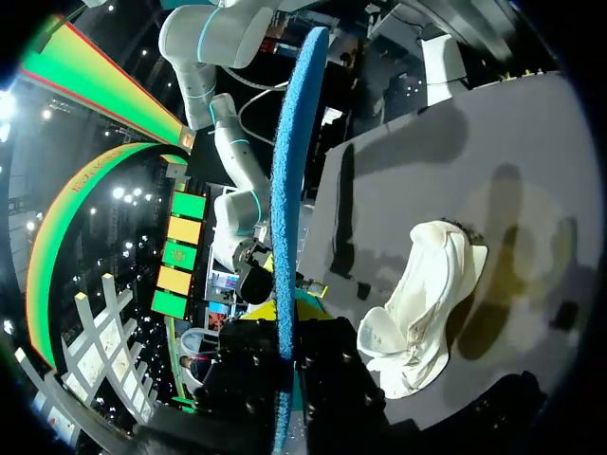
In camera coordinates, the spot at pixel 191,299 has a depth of 6.3 m.
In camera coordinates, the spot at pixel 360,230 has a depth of 0.5 m.
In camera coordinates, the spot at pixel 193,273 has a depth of 6.5 m.
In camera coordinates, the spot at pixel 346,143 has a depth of 0.7 m.
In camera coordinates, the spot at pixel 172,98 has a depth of 4.6 m.
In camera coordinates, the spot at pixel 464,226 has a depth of 0.2 m.
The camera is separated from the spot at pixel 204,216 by 6.7 m.
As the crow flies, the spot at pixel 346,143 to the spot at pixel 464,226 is 0.6 m.
